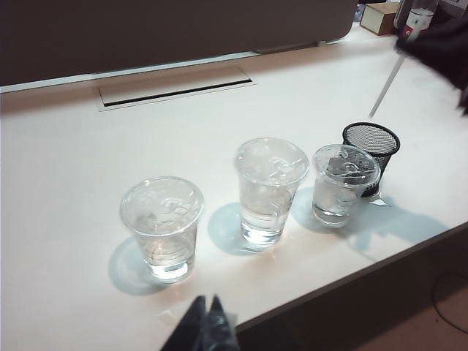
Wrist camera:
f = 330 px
sideways offset the cup at 161,208 vs gripper
[a] 8.4 cm to the left
[b] 8.4 cm to the right
a
How far past the fingertips, in the pointing direction, is the cup at 161,208?
[a] 50.0 cm
[b] 6.5 cm
[c] 12.9 cm
[d] 25.4 cm
d
